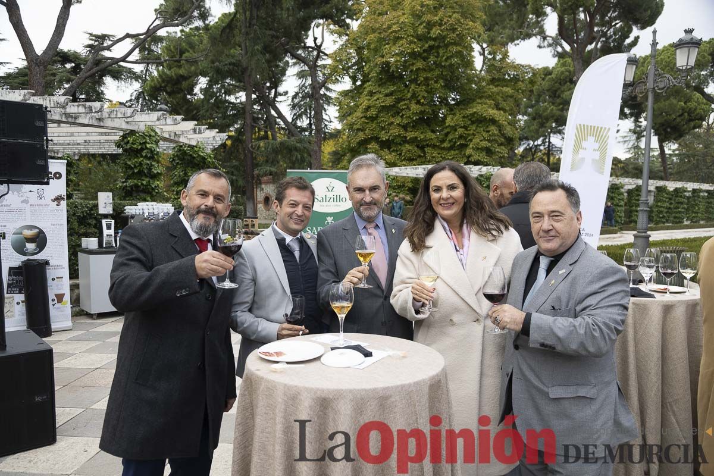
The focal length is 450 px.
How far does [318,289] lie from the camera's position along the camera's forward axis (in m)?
2.69

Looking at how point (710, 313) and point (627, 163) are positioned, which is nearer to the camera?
point (710, 313)

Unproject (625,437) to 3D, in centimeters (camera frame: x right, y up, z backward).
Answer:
(121, -90, -204)

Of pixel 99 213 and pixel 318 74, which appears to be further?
pixel 318 74

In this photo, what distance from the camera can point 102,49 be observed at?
15227 mm

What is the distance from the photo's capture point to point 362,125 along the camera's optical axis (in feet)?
68.1

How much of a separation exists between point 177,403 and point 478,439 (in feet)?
4.97

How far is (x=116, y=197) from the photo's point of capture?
449 inches

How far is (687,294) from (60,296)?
783 cm

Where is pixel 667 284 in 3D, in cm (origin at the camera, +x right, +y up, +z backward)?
(219, -33, -319)

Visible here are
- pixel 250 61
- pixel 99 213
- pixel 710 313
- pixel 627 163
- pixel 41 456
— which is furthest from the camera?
pixel 627 163

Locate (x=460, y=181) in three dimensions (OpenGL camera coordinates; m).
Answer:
(0.59, 0.32, -2.57)

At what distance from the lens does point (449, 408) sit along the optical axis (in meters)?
1.85

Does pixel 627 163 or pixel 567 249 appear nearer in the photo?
pixel 567 249

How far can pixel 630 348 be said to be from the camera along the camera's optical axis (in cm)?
286

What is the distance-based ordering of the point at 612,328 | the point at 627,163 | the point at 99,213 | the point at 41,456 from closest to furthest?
the point at 612,328 < the point at 41,456 < the point at 99,213 < the point at 627,163

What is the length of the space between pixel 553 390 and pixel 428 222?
1104 mm

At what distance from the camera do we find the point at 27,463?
10.6ft

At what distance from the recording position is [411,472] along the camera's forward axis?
1648 mm

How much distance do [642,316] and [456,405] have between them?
1464 mm

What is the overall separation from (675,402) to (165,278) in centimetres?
315

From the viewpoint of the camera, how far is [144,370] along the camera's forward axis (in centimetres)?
208

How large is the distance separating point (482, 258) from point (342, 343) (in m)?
0.94
